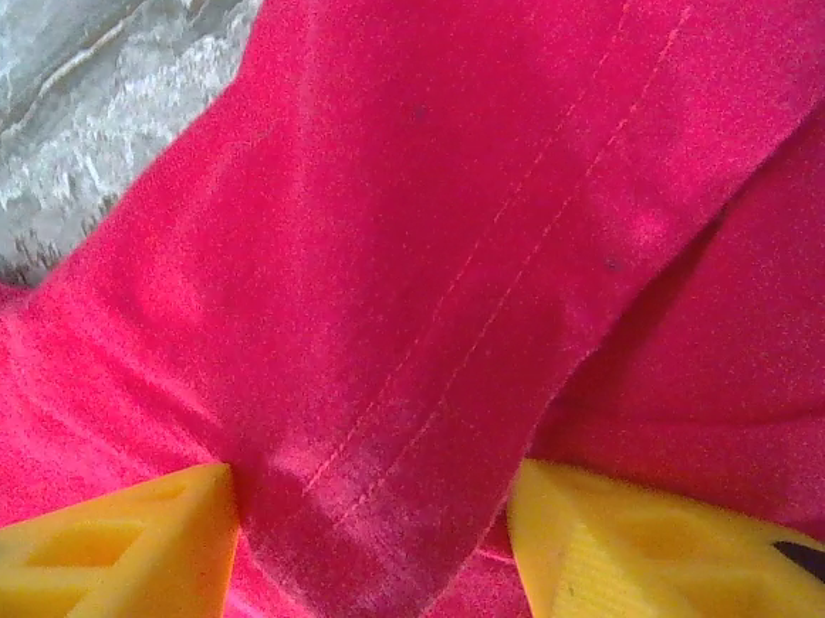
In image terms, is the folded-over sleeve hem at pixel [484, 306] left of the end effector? Nope.
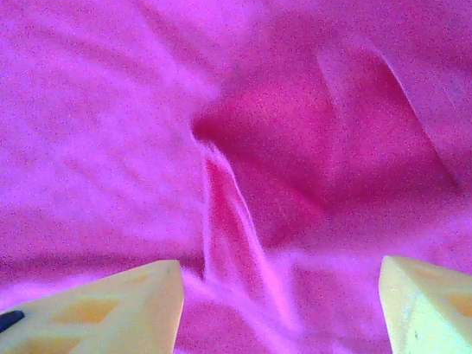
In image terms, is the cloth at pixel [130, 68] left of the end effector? Yep.
